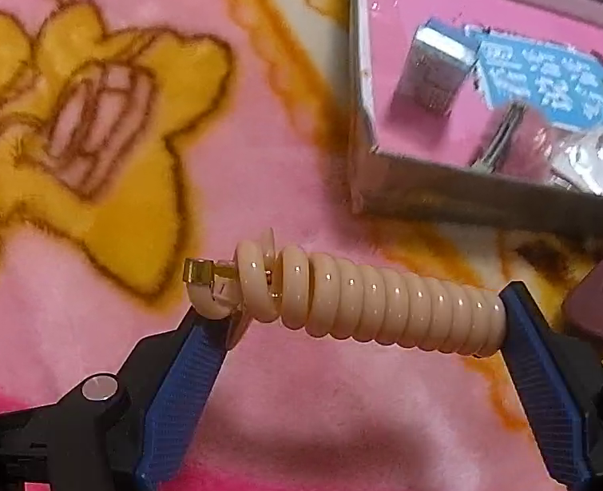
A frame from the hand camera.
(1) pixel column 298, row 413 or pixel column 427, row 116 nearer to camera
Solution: pixel column 298, row 413
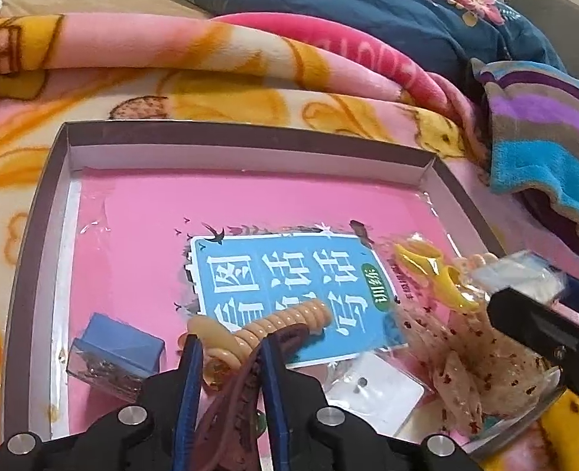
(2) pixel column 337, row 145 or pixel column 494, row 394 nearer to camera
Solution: pixel column 494, row 394
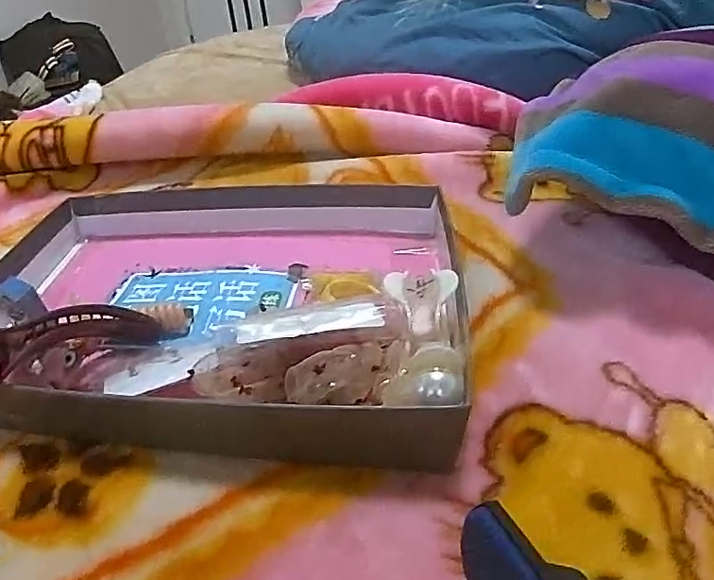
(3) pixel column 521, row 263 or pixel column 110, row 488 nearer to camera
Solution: pixel column 110, row 488
